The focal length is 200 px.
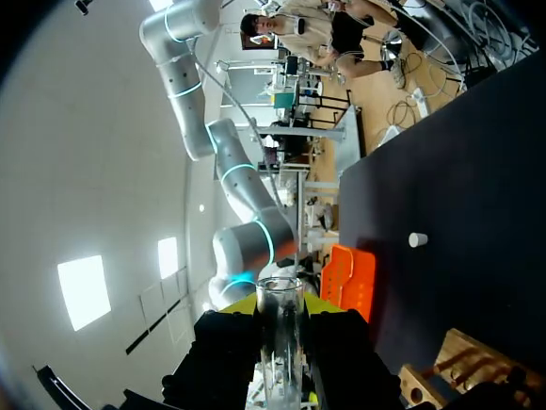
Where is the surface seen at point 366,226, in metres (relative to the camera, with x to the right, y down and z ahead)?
(0.232, 0.051, 0.457)

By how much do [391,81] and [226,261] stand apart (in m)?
1.84

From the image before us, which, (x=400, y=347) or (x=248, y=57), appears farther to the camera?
(x=248, y=57)

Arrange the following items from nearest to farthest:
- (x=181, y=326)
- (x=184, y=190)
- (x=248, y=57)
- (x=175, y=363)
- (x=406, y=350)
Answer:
(x=406, y=350) < (x=175, y=363) < (x=181, y=326) < (x=184, y=190) < (x=248, y=57)

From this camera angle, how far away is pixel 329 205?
233.5 cm

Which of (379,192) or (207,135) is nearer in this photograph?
(379,192)

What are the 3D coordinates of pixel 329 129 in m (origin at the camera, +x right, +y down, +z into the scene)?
(0.688, -0.949, 2.308)

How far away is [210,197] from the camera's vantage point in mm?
5065

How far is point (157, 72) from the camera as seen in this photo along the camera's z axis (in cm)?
209.6

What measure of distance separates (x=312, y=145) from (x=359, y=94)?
2519mm

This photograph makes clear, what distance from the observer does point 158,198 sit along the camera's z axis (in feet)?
8.69

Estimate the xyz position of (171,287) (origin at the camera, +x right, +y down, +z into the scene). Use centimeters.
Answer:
(-171.5, 135.8, 284.2)

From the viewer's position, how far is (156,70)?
2.05m

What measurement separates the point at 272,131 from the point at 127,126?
177.4 centimetres

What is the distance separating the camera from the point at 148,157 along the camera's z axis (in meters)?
2.31

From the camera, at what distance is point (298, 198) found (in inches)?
67.71

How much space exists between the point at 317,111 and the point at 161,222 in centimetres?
364.4

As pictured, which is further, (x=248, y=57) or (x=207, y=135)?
(x=248, y=57)

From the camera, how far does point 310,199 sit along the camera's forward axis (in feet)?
11.42

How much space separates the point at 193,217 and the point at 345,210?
147.95 inches

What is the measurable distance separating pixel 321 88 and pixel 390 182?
3979 mm

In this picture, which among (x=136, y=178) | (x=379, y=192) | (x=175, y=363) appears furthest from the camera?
(x=175, y=363)

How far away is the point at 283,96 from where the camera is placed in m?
2.21
